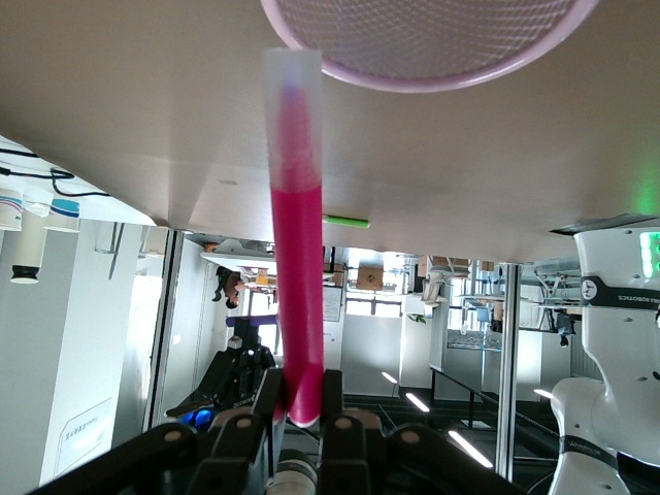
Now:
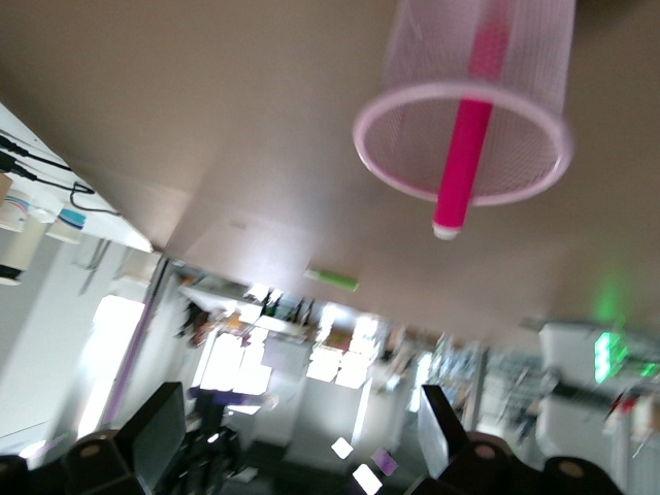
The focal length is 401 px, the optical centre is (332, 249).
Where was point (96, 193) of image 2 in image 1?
[75, 176]
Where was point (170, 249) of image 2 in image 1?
[173, 219]
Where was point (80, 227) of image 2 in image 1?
[77, 214]
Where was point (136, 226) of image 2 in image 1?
[131, 202]
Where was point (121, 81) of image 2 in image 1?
[24, 35]
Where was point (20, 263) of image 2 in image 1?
[33, 261]
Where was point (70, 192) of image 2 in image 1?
[51, 180]
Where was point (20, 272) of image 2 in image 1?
[37, 269]
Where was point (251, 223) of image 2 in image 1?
[240, 177]
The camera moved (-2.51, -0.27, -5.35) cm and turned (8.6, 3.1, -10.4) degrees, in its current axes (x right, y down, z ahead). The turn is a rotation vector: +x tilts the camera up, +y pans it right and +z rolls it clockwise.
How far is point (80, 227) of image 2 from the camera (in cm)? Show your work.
Same point in image 1: (77, 214)
Lens distortion: small
Corrected for the turn = (77, 214) rotated by (-8.6, -3.1, 10.4) degrees = (54, 225)
Parallax in x = 54 − 80 = -26 px
Pixels from centre = 54 − 332 = -278 px
Depth = (focal length × move right − pixels from centre × move ahead) ÷ parallax = (401 × (-2.51) − (-278) × (-5.35)) ÷ (-26) = (-1006.51 − 1487.3) ÷ (-26) = -2493.81 ÷ (-26) = 95.9 cm
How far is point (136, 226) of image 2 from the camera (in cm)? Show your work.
Same point in image 1: (131, 202)
Lens distortion: small
Corrected for the turn = (131, 202) rotated by (-8.6, -3.1, 10.4) degrees = (113, 224)
Parallax in x = 113 − 136 = -23 px
Pixels from centre = 113 − 332 = -219 px
Depth = (focal length × move right − pixels from centre × move ahead) ÷ parallax = (401 × (-2.51) − (-219) × (-5.35)) ÷ (-23) = (-1006.51 − 1171.65) ÷ (-23) = -2178.16 ÷ (-23) = 94.7 cm
